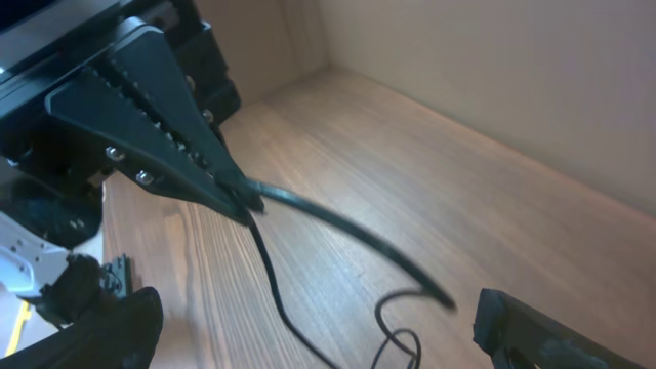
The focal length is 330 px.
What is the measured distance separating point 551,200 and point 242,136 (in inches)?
28.43

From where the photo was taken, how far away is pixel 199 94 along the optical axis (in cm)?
17.3

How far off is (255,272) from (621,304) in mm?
510

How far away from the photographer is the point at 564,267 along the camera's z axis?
448 millimetres

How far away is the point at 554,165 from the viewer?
0.572m

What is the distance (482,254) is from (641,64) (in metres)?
0.306

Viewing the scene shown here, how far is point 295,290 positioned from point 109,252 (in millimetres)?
456

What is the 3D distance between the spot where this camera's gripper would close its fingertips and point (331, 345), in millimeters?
405

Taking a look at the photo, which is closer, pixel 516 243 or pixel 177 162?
pixel 177 162

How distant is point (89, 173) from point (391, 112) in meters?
0.740

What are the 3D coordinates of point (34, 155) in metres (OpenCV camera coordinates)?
(-0.112, -0.011, 0.127)

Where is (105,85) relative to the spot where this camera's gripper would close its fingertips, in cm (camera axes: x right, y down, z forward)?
(-7.8, -7.0, 2.3)

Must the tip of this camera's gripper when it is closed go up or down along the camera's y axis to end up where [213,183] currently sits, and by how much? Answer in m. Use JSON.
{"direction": "up", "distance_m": 0.035}

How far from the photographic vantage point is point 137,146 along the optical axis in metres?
0.115

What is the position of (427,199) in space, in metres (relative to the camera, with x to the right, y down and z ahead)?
(0.184, 0.028, 0.592)

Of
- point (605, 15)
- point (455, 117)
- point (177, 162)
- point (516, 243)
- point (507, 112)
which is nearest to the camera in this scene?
point (177, 162)

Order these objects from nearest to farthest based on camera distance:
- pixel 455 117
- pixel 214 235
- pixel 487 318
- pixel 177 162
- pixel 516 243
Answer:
pixel 487 318 < pixel 177 162 < pixel 516 243 < pixel 214 235 < pixel 455 117

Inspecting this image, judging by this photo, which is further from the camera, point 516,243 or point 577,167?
point 577,167

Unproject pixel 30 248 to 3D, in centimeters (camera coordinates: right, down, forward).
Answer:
(-37.8, 8.3, 42.3)

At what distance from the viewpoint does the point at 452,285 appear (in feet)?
1.542

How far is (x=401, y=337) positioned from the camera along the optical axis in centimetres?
43.7

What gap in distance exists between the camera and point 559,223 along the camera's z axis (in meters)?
0.493

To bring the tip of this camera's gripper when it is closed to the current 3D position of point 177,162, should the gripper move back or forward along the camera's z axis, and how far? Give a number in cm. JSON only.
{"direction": "forward", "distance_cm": 2.2}

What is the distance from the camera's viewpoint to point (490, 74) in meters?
0.598

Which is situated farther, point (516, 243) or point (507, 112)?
point (507, 112)

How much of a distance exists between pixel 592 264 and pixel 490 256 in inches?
4.88

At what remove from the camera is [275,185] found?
72.7 centimetres
